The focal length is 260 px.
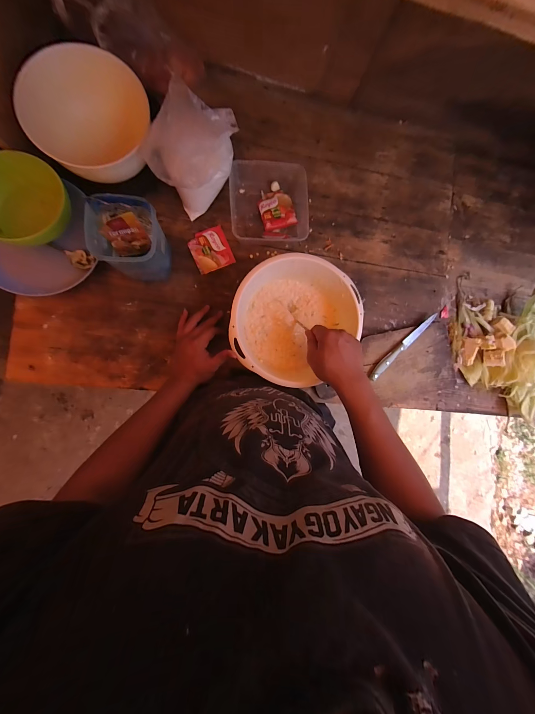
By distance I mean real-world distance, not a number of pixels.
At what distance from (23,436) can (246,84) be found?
4.947 feet

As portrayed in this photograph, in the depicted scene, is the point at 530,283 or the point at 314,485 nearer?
the point at 314,485

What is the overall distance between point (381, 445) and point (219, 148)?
1.827 ft

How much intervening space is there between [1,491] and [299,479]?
4.869 feet

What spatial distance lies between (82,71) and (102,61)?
0.035 m

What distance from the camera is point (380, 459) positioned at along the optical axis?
0.385 meters

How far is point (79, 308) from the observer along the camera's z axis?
52.3cm

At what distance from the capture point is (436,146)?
0.601 m

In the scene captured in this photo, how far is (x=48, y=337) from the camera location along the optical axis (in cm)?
52.0

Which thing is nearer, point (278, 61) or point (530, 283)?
point (278, 61)

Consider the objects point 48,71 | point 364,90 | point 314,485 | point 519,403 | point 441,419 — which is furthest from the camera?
point 441,419

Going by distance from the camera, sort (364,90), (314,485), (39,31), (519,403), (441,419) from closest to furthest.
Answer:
1. (314,485)
2. (39,31)
3. (364,90)
4. (519,403)
5. (441,419)

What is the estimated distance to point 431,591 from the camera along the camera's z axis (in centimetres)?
17.9

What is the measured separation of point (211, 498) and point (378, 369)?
1.583 ft

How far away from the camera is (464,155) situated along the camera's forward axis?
0.613 meters

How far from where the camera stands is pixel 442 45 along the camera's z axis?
1.438 feet

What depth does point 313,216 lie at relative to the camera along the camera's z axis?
0.580m

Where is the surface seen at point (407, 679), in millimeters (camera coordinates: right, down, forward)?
(69, 159, 134)

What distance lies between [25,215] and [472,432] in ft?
6.720

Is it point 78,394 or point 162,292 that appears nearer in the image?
point 162,292

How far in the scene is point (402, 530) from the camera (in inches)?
8.61

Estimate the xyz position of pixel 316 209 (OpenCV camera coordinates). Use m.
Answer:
(0.111, -0.334, 0.582)

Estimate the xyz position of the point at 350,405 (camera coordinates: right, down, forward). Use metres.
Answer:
(0.132, 0.076, 0.418)
